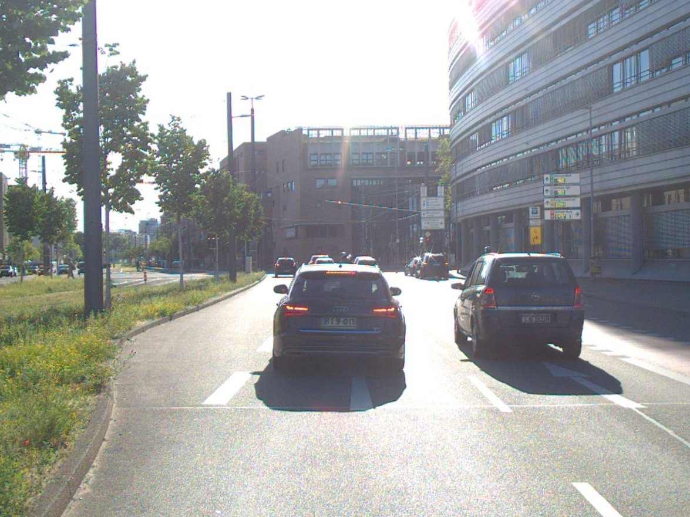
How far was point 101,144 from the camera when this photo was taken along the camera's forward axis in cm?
1979

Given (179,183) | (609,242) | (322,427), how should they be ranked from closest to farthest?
(322,427) < (179,183) < (609,242)

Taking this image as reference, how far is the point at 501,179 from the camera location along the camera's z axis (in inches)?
2584

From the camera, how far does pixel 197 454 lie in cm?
756

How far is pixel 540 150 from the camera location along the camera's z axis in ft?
188

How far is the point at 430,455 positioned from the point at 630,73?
136 ft

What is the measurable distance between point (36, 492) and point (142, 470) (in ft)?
7.28

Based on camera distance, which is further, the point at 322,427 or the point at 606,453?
the point at 322,427

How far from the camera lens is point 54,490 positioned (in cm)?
535

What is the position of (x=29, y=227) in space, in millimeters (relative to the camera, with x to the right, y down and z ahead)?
(-18406, -1741, 55659)

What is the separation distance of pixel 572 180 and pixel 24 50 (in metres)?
38.9

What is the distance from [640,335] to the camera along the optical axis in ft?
63.9

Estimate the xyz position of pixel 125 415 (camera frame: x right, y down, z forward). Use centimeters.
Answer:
(-216, 147, 939)

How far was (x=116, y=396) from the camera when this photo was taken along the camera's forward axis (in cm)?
1012

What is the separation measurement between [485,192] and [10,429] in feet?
210

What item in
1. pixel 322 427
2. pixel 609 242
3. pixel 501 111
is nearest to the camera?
pixel 322 427

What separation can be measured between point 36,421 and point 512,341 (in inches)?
332

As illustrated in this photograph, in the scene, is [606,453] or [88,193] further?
[88,193]

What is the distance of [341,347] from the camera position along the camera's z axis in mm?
11946

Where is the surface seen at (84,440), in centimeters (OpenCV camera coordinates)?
(-206, 138, 758)

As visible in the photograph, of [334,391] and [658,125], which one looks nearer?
[334,391]

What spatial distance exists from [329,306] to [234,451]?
4.59 m

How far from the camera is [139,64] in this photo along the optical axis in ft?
75.5
